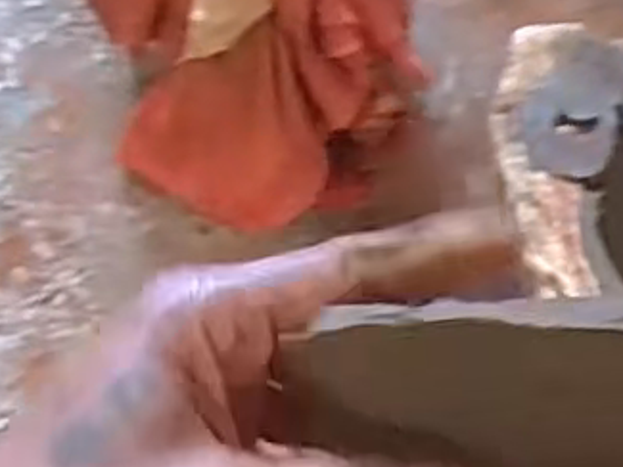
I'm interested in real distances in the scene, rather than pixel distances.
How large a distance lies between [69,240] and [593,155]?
260mm

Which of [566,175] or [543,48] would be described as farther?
[543,48]

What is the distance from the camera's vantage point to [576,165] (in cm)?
53.1

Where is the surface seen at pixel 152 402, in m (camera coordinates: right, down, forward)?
(-0.036, 0.038, 0.261)

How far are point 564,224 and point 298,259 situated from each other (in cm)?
26.1

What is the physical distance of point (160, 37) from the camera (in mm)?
546

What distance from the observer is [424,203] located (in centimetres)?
60.9

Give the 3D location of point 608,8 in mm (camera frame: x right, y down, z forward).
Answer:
(171, -130, 656)

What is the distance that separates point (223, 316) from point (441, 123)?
362 mm

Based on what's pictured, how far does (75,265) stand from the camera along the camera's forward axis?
57.2 centimetres

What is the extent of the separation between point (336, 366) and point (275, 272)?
0.088 ft

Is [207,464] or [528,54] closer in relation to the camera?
[207,464]

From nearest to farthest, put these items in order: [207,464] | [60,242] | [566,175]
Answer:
[207,464] → [566,175] → [60,242]

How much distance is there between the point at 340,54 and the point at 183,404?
11.41 inches

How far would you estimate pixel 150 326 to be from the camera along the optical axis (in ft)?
0.888

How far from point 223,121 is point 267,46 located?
42mm

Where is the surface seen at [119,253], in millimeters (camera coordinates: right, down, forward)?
(-97, 10, 578)

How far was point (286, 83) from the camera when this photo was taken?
532mm

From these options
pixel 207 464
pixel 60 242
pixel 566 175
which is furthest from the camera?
pixel 60 242

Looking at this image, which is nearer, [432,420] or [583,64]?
[432,420]

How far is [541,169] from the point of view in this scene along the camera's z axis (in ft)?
1.728

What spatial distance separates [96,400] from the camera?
258 millimetres

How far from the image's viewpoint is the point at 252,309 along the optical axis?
0.900 ft
